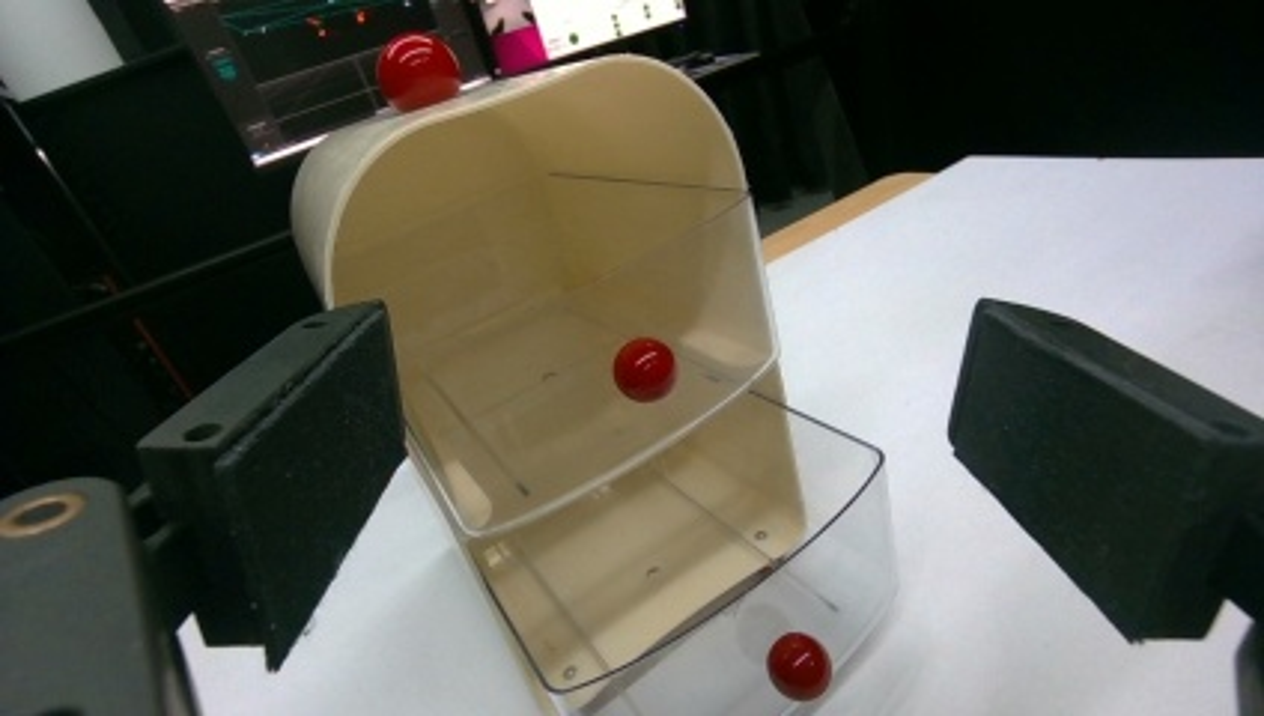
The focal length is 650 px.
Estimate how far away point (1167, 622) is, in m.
0.07
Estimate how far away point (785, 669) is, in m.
0.17
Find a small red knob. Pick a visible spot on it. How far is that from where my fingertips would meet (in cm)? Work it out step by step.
Where the fingertips would meet: pixel (689, 369), depth ≈ 11.2 cm
Small red knob: pixel (800, 669), depth ≈ 17.4 cm
Ahead = object depth - fingertip depth = 17.4 - 11.2 = 6.2 cm
Right of the fingertips ≈ 3.6 cm
Down from the fingertips ≈ 8.2 cm
Distance = √(ahead² + right² + down²) = √(6.2² + 3.6² + 8.2²) = 10.9 cm
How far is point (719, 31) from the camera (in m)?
2.40
